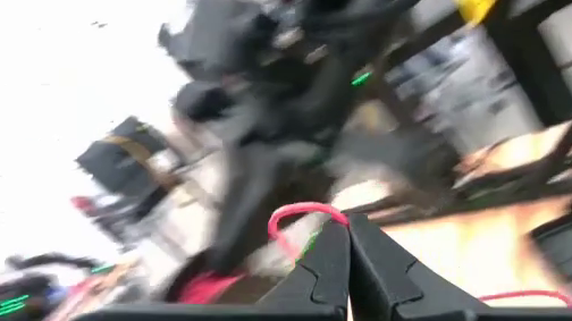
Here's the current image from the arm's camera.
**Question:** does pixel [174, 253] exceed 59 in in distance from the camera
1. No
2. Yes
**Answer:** 2.

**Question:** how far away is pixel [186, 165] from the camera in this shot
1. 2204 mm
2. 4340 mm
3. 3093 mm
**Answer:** 3.

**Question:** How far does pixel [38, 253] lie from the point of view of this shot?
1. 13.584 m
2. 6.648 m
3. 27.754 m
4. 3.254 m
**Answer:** 4.

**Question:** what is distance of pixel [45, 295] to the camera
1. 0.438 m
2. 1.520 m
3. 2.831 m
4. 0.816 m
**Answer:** 3.

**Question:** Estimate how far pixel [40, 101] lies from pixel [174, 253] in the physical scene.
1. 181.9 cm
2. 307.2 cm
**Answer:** 1.

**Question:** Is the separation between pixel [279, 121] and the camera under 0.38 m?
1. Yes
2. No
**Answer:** 1.

